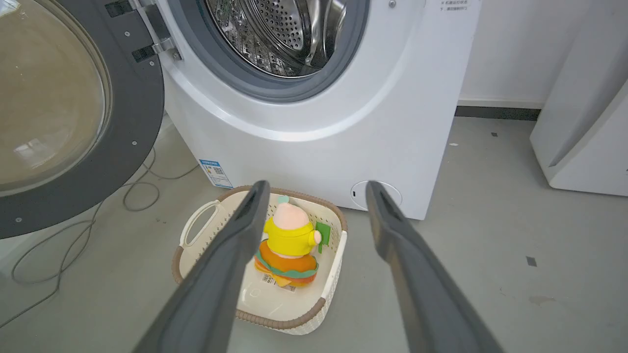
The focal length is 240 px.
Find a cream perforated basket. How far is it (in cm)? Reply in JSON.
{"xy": [288, 309], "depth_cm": 47.6}
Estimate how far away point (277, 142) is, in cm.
52.5
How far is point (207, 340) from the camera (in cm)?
5.5
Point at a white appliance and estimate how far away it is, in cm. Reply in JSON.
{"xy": [579, 140], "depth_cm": 50.5}
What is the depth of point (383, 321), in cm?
44.7
